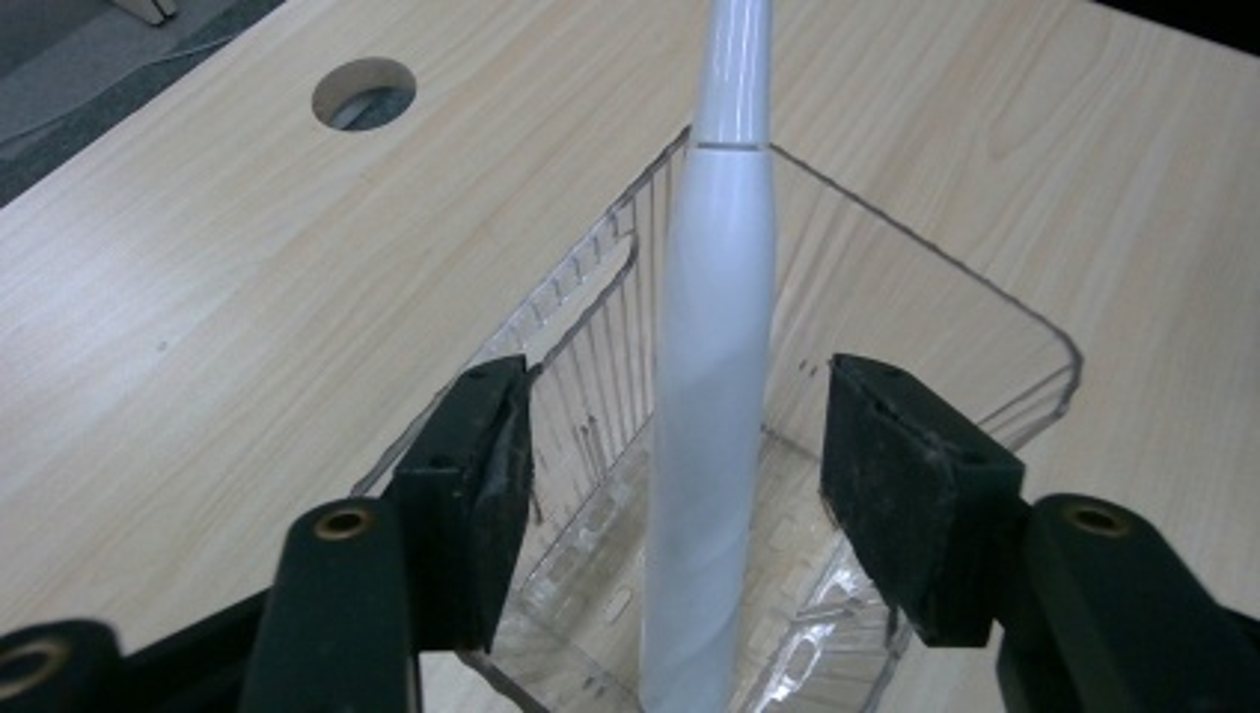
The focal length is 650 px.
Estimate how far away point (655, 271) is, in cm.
15.1
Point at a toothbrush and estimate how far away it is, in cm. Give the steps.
Pixel: (720, 254)
Edges: (657, 352), (767, 361)
Size in pixels = sqrt((767 - 657)^2 + (361 - 352)^2) = 110 px
Real size: about 2.3 cm
Depth = focal length * real size / size in pixels = 650 * 2.3 / 110 = 13.6 cm
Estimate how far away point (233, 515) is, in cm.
21.7
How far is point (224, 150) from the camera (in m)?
0.290
